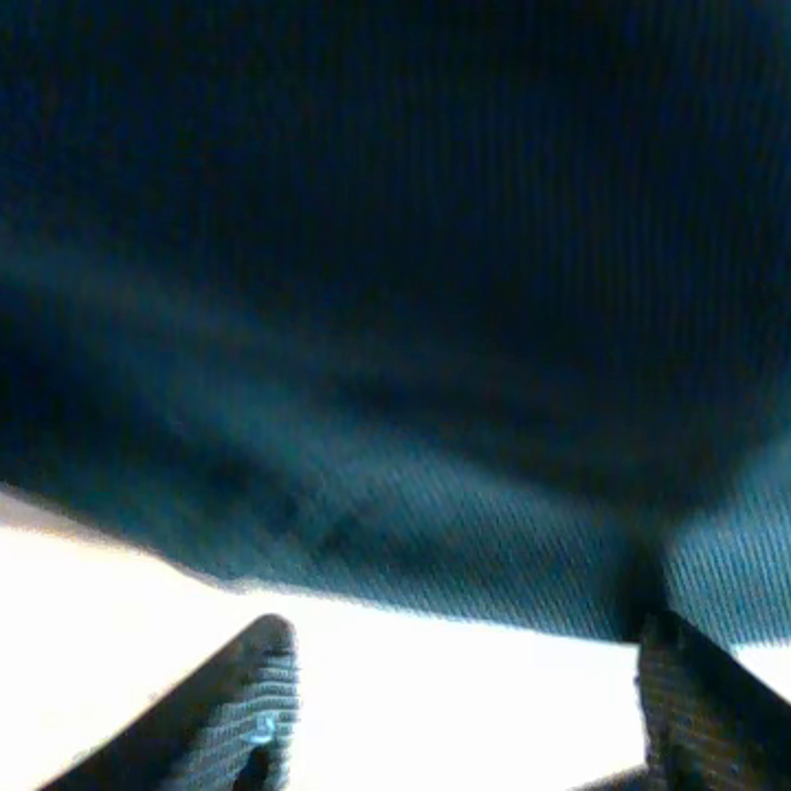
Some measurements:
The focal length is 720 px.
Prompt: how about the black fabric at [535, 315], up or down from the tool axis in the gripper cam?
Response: In my own camera frame, to point at the black fabric at [535, 315] I have to go up.

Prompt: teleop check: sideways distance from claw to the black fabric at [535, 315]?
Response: The horizontal offset in the image from the tool tip to the black fabric at [535, 315] is 0.8 centimetres right.

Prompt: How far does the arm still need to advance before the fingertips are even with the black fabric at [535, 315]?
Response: The forward distance from the fingertips along the gripper's axis to the black fabric at [535, 315] is 0.8 centimetres.

